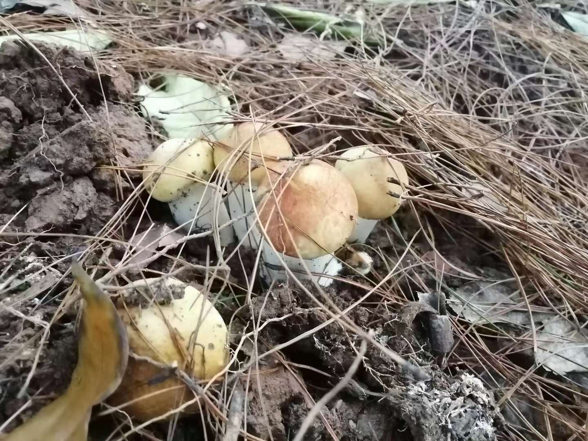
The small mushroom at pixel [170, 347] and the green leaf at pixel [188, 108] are sixteen centimetres apart.
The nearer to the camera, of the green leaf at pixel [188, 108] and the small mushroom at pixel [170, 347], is the small mushroom.
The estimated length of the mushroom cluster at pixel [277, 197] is eleven centimetres.
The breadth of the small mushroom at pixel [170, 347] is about five centimetres.
